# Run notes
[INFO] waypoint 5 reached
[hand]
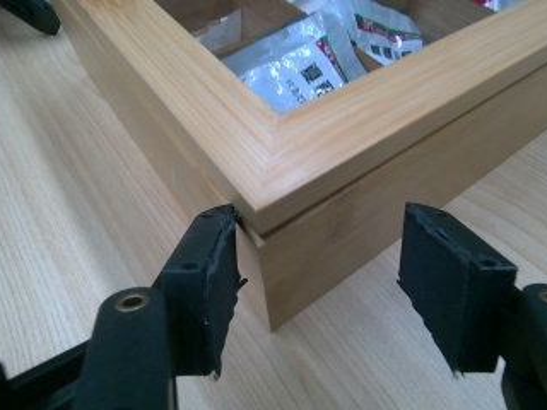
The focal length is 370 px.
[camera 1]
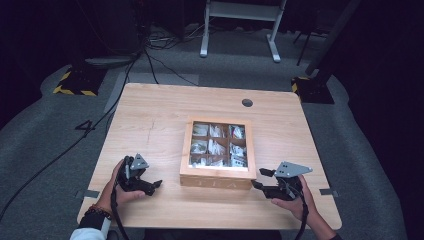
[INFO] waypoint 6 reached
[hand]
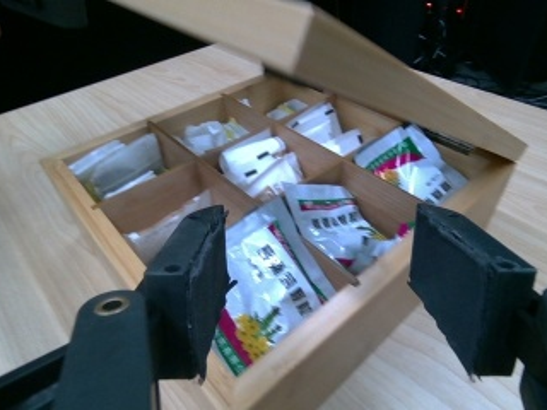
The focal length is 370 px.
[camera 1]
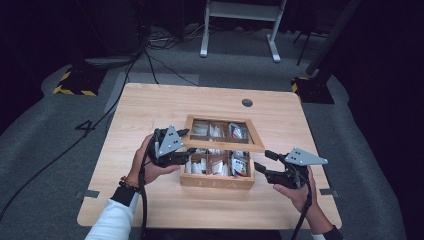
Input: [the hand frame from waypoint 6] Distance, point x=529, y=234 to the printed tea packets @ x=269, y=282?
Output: 22.7 centimeters.
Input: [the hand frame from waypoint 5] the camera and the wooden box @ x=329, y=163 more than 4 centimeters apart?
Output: Yes.
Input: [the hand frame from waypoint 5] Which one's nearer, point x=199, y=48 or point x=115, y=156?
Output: Point x=199, y=48.
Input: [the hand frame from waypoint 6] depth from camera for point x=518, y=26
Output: 146.3 centimeters.
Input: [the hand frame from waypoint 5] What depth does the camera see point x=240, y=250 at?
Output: 10.5 centimeters.
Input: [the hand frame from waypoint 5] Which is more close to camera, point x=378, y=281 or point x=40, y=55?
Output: Point x=378, y=281.
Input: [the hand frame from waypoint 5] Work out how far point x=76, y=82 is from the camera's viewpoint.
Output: 26.5 centimeters.
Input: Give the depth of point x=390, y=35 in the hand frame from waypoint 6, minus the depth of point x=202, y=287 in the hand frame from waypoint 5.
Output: 149.0 centimeters.
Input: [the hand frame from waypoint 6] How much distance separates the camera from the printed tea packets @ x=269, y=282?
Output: 18.7 centimeters.
